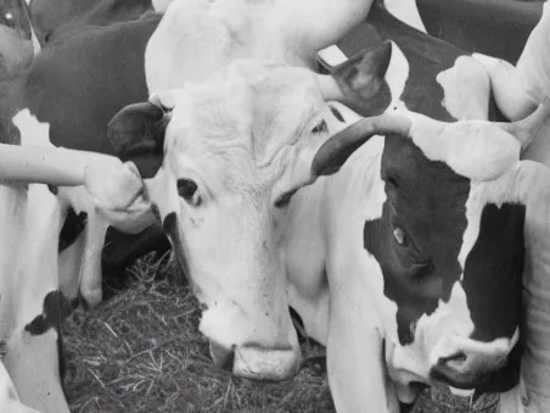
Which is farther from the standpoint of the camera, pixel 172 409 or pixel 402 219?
pixel 172 409

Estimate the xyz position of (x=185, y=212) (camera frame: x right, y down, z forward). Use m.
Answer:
(-0.21, 0.01, 3.08)

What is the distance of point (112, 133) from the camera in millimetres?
3097

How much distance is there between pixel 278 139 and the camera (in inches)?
121

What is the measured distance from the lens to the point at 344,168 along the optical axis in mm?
3593

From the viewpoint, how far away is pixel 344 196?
355 cm

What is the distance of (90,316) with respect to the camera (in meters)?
5.49

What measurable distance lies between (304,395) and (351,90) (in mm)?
1518

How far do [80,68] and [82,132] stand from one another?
0.18m

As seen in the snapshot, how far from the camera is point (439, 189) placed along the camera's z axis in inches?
119

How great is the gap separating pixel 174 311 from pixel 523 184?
280 centimetres

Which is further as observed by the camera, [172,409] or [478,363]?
[172,409]

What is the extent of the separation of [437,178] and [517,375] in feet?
1.70

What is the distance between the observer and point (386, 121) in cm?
307

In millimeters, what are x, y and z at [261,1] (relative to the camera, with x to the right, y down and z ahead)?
(-38, -554, 3633)

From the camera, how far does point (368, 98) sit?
3397 millimetres

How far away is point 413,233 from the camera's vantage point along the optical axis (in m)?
3.10

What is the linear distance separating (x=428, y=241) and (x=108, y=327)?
100 inches

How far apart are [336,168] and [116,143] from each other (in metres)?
0.52

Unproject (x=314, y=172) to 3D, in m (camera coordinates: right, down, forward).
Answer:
(0.09, -0.08, 3.09)

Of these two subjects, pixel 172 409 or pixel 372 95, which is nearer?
pixel 372 95
